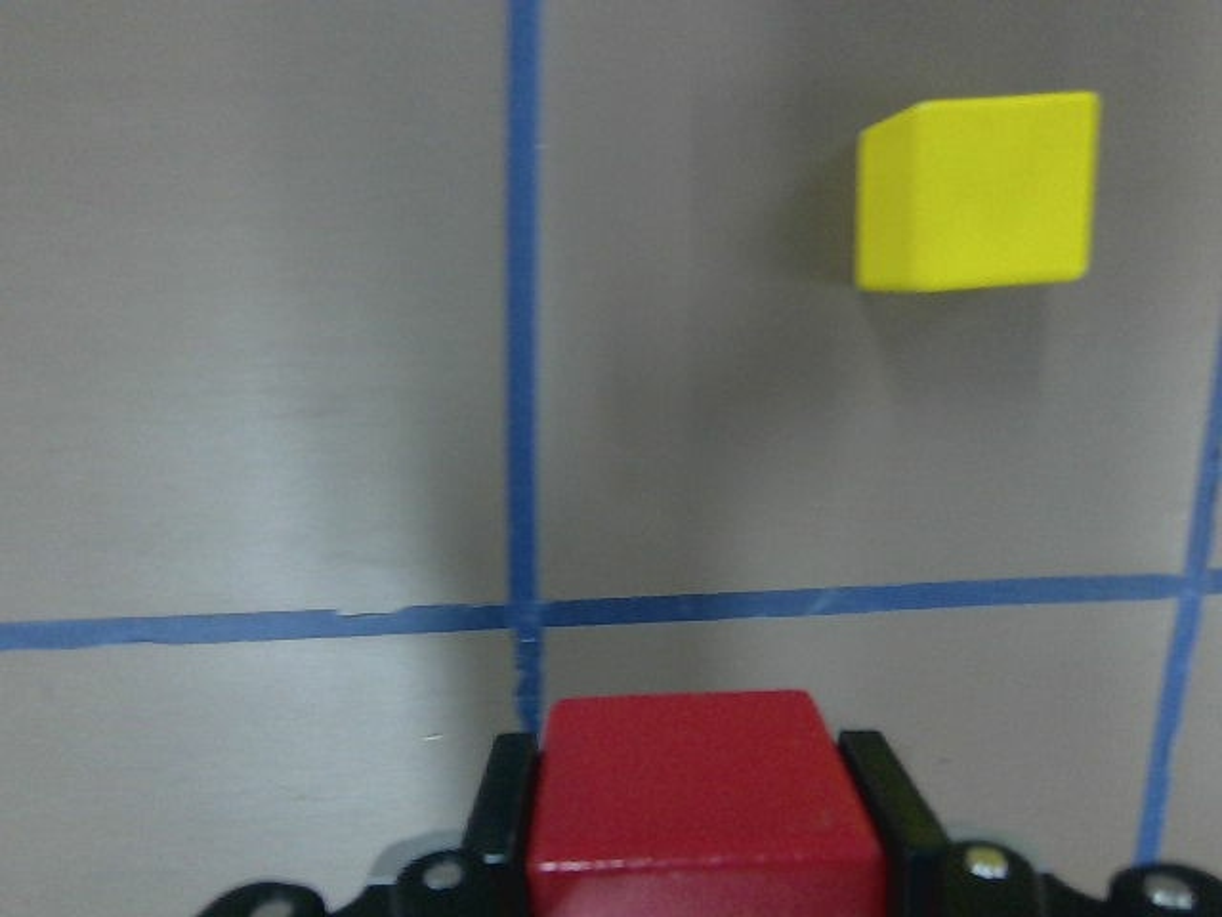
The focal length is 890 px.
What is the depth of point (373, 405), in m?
0.286
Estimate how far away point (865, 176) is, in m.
0.275
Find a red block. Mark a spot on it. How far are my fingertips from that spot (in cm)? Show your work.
Where the fingertips would meet: pixel (684, 779), depth: about 16.0 cm
Red block: pixel (684, 803), depth: about 12.5 cm
Ahead = object depth - fingertip depth = 12.5 - 16.0 = -3.5 cm
Right of the fingertips: about -0.3 cm
Down from the fingertips: about -0.9 cm
Distance = sqrt(ahead^2 + right^2 + down^2) = sqrt((-3.5)^2 + (-0.3)^2 + (-0.9)^2) = 3.6 cm
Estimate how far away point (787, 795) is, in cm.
12.5
